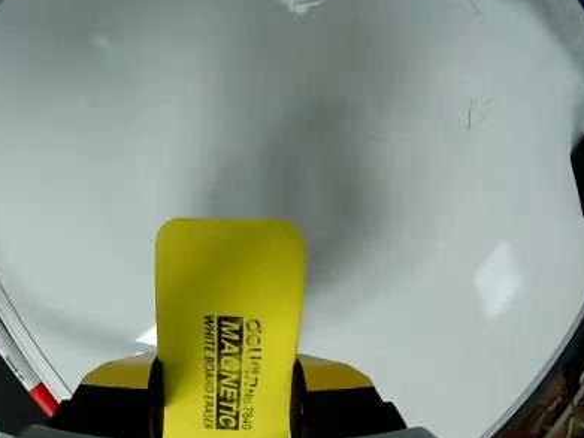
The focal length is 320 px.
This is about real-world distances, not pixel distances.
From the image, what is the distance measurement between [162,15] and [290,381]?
21.0cm

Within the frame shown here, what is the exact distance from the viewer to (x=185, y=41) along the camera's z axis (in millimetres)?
160

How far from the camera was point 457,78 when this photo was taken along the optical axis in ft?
0.637

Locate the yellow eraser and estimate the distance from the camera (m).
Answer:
(230, 334), 0.097 m

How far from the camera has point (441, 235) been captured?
0.188 m

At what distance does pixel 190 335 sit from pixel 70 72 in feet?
0.575

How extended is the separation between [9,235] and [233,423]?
174 mm

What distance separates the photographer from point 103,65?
0.150m

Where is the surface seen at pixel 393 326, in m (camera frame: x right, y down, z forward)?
(0.066, 0.065, 0.182)

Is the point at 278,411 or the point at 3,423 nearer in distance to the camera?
the point at 278,411

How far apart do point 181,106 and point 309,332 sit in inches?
5.77

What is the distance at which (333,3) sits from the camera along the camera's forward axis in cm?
17.7

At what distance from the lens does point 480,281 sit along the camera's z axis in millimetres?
196

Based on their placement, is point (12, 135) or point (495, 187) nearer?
point (12, 135)

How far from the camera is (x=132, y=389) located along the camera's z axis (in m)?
0.068

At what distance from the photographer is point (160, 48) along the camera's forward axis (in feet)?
0.515

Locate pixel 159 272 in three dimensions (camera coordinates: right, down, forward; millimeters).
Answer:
(-40, 17, 89)
